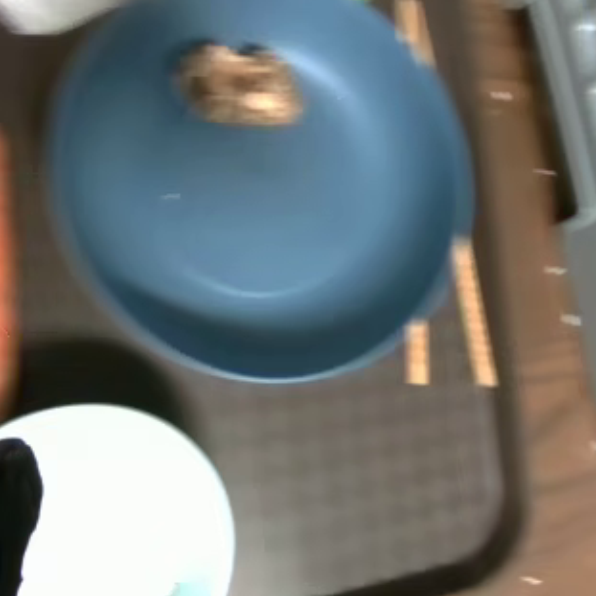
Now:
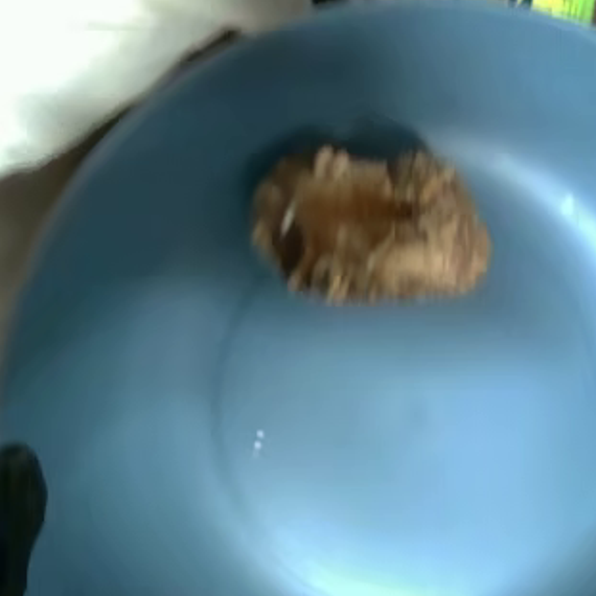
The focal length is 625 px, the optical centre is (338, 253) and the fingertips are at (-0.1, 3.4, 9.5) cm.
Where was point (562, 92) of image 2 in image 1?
[340, 29]
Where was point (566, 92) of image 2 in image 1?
[341, 29]
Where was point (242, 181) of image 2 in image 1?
[171, 54]
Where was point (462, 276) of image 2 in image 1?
[287, 111]
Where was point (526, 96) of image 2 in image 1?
[322, 31]
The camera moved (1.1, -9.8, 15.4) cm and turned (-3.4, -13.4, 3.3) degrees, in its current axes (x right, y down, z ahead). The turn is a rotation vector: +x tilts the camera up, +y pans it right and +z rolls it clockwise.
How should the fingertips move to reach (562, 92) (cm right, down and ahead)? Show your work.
In image 1: (340, 29)
Lens distortion: small
With the camera's turn undone = (340, 29) rotated by (3.4, 13.4, -3.3) degrees = (476, -25)
Disparity in y = -25 - 92 = -117 px
Pixels from centre = -25 - 253 = -278 px
Depth = (focal length * move down - pixels from centre * move ahead) / disparity = (625 * (-9.8) - (-278) * 15.4) / (-117) = (-6125 - (-4281.2)) / (-117) = -1843.8 / (-117) = 15.8 cm
Right of the camera = (x - centre x) * depth / focal length = (562 - 338) * 15.8 / 625 = 5.7 cm
Down from the camera = (y - centre y) * depth / focal length = (92 - 253) * 15.8 / 625 = -4.1 cm
Offset = (right, down, depth) - fingertips = (5.7, -4.1, 15.8) - (-0.1, 3.4, 9.5) = (5.8, -7.5, 6.3) cm
If I closed now, would that point be between the fingertips? no
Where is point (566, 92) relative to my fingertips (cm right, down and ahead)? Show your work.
In image 1: (341, 29)
Lens distortion: small
With the camera's turn undone = (341, 29) rotated by (3.4, 13.4, -3.3) degrees = (477, -25)
Disparity in y = -25 - 92 = -117 px
Pixels from centre = -25 - 253 = -278 px
Depth = (focal length * move down - pixels from centre * move ahead) / disparity = (625 * (-9.8) - (-278) * 15.4) / (-117) = (-6125 - (-4281.2)) / (-117) = -1843.8 / (-117) = 15.8 cm
Right of the camera = (x - centre x) * depth / focal length = (566 - 338) * 15.8 / 625 = 5.8 cm
Down from the camera = (y - centre y) * depth / focal length = (92 - 253) * 15.8 / 625 = -4.1 cm
Offset = (right, down, depth) - fingertips = (5.8, -4.1, 15.8) - (-0.1, 3.4, 9.5) = (5.9, -7.5, 6.3) cm
If I closed now, would that point be between the fingertips? no
